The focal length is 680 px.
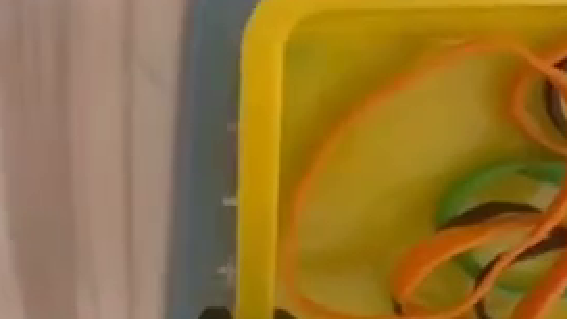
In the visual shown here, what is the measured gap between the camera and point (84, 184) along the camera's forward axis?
264 millimetres

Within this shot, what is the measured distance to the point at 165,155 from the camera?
0.884ft

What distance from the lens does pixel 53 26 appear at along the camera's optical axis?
9.68 inches

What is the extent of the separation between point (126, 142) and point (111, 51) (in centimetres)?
3.6

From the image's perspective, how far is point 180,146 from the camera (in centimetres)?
27.0

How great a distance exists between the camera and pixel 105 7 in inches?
9.82

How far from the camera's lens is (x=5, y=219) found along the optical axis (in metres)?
0.259

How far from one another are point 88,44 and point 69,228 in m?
0.074

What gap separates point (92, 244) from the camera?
27.1 centimetres

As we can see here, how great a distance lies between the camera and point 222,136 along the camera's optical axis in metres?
0.273

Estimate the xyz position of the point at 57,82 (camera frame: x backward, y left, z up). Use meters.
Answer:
(-0.251, 0.086, 0.029)

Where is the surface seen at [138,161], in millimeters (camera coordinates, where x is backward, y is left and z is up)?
(-267, 58, -1)

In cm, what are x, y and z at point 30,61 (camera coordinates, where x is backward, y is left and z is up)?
(-24.7, 9.5, 3.7)

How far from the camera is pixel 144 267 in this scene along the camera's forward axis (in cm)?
28.0
